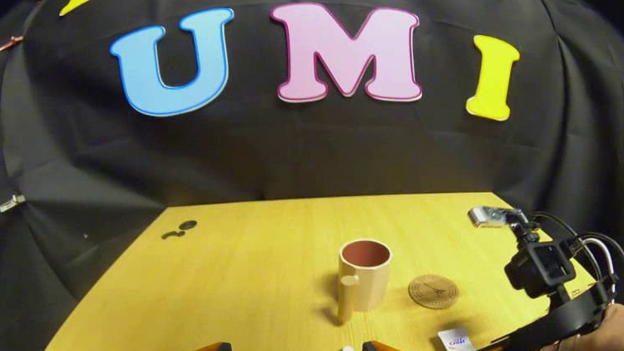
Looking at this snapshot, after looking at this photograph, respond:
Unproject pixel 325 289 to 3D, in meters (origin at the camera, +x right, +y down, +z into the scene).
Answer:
(0.024, 0.211, 0.402)

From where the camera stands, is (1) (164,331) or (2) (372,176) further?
(2) (372,176)

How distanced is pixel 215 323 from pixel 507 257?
0.601 metres

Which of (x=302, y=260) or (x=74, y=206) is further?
(x=74, y=206)

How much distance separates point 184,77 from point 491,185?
3.128 feet

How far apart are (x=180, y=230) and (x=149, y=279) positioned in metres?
0.204

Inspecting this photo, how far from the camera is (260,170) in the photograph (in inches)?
27.92

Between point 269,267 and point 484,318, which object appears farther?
point 269,267

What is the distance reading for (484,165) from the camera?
702mm

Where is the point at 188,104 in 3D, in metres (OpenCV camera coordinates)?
(-0.301, -0.218, 0.602)

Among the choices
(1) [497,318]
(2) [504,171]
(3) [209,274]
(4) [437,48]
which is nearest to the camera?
(1) [497,318]

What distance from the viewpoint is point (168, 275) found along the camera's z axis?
438mm

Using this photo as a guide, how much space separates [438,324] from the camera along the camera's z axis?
303mm

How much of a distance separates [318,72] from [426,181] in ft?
1.469

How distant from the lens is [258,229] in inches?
23.78

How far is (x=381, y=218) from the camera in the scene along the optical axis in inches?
24.95

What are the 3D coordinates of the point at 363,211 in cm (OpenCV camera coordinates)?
(13.3, 10.3, 67.3)

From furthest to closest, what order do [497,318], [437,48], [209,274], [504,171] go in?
[504,171] > [437,48] > [209,274] > [497,318]

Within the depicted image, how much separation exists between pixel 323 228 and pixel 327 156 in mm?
215

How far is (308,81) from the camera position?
1.988 ft

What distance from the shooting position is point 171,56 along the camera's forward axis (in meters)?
0.544

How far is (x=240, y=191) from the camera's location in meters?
0.739

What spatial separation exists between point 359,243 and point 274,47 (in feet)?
1.723
